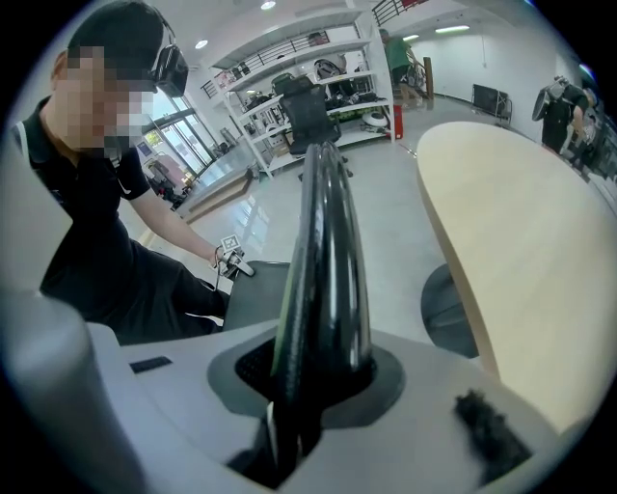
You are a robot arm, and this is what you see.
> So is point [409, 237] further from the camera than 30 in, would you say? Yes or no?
Yes
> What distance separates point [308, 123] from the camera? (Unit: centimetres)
133.7 cm
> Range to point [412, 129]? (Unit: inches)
70.4 in
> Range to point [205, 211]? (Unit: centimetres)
243.3 cm
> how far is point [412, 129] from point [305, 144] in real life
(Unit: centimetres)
212.2 cm
